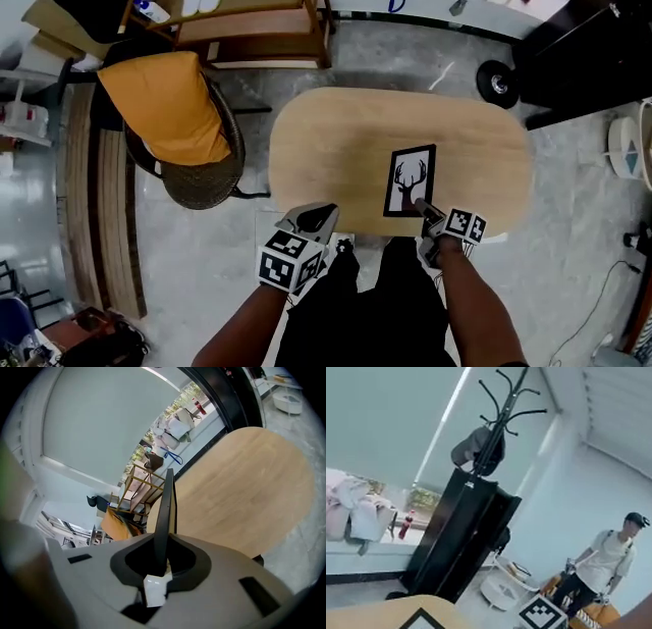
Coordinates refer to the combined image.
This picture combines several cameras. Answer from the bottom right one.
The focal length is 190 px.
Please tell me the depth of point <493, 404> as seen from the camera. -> Maybe 70.3 inches.
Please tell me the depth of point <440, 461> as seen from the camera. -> Maybe 60.7 inches.
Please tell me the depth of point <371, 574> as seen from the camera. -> Maybe 44.0 inches.
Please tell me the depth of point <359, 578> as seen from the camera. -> Maybe 40.6 inches.
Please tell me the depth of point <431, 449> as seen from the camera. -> Maybe 56.2 inches.
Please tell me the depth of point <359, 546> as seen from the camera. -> Maybe 37.3 inches.
